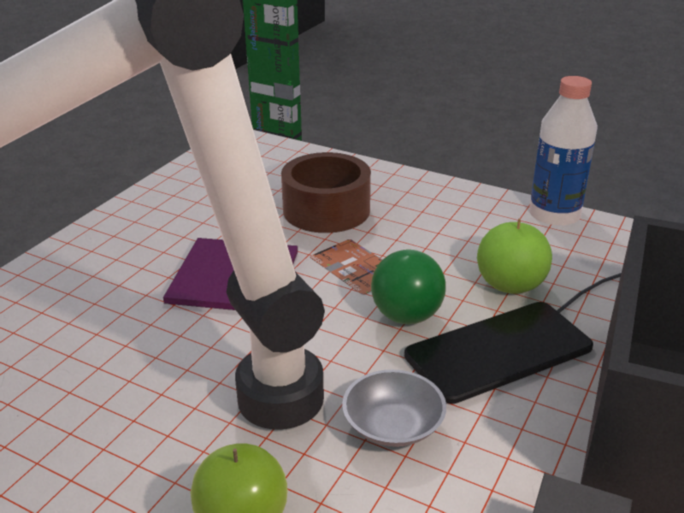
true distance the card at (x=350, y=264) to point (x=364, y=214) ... 3.4 inches
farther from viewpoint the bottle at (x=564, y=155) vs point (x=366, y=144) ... Point (x=366, y=144)
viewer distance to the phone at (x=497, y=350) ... 26.6 inches
